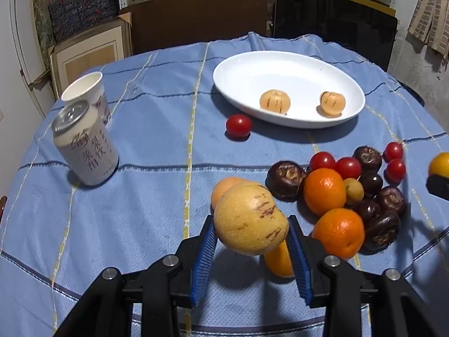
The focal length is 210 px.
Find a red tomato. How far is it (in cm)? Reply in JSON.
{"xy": [348, 167], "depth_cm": 21.1}
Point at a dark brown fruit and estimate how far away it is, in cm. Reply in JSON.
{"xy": [284, 180], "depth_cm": 20.0}
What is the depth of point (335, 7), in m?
1.659
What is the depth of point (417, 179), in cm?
23.5
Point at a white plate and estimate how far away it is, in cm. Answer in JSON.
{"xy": [243, 77], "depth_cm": 35.6}
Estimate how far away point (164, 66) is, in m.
0.416
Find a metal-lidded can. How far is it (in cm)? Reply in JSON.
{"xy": [83, 141], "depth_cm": 16.2}
